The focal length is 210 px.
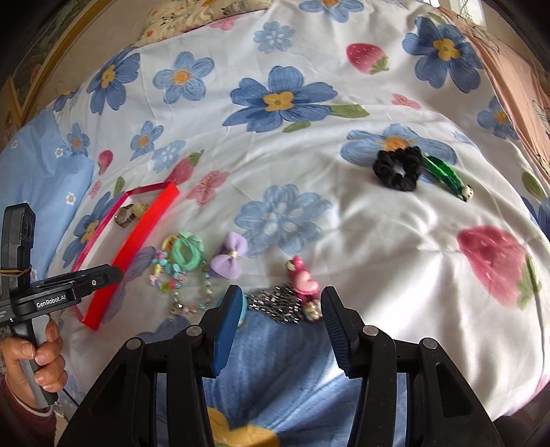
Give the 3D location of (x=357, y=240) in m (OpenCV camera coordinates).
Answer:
(0.071, 0.005, 0.183)

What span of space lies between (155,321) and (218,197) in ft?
0.612

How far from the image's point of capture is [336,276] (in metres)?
0.168

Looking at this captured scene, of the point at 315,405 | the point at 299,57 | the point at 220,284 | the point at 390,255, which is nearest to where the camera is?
the point at 315,405

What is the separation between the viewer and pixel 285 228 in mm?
220

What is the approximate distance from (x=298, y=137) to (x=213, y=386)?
0.354m

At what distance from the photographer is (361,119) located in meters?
0.325

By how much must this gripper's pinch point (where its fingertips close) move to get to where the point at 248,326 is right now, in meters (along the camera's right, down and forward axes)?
(-0.025, 0.035, 0.025)

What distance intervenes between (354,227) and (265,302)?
10.8 cm

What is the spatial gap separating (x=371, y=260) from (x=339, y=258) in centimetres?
2.7

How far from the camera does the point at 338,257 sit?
0.585 ft

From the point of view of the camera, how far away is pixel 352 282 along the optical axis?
0.158m

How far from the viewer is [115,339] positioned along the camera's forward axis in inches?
6.62

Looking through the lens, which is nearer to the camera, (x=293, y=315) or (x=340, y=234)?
(x=293, y=315)

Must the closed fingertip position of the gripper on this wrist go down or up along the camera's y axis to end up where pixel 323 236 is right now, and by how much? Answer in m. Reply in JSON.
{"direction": "up", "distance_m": 0.035}

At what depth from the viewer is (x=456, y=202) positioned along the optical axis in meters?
0.174

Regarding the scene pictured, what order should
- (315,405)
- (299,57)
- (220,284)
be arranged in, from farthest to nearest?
(299,57), (220,284), (315,405)

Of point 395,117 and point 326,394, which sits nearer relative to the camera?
point 326,394

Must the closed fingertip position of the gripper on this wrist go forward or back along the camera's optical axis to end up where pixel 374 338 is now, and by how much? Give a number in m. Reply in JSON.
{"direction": "back", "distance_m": 0.059}

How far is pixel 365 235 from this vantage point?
0.603ft

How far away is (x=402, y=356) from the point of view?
0.061m

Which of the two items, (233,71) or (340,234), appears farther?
(233,71)

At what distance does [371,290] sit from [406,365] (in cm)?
8.7

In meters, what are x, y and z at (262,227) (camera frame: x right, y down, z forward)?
(-0.018, -0.008, 0.230)

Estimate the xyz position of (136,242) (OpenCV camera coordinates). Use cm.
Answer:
(-21.8, 1.1, 27.2)

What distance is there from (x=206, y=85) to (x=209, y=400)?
631 mm

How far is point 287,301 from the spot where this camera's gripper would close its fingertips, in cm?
3.8
